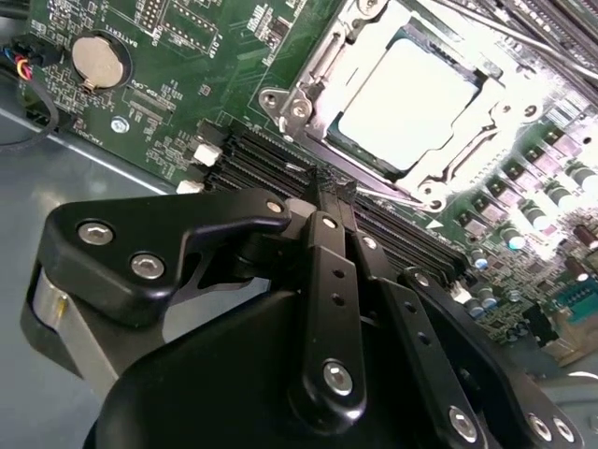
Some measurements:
Q1. So how far away from us is the silvery square cpu seen at x=406, y=98 in this picture? Answer in cm. No need to be exact.
A1. 15 centimeters

Q2. Please report the distance between the lens and point x=334, y=133. Answer in cm. No need to be exact.
A2. 16 centimeters

Q3. Please estimate how far the silvery square cpu seen at x=406, y=98 lies from the silvery metal cpu cover seen at x=313, y=70. Answer in cm. No need to be exact.
A3. 4 centimeters

Q4. Tell me the distance between the camera and point x=376, y=93. Answer in cm. No need to be exact.
A4. 15 centimeters

Q5. Could you estimate how far the silvery metal cpu cover seen at x=313, y=70 is from the camera? Answer in cm. No need to be exact.
A5. 14 centimeters

Q6. How far away does point x=178, y=205 sit from the point where this was shot? Answer in cm. No need to be exact.
A6. 9 centimeters

Q7. From this vantage point, how far off is point x=54, y=286? Answer in cm. No need to be exact.
A7. 7 centimeters

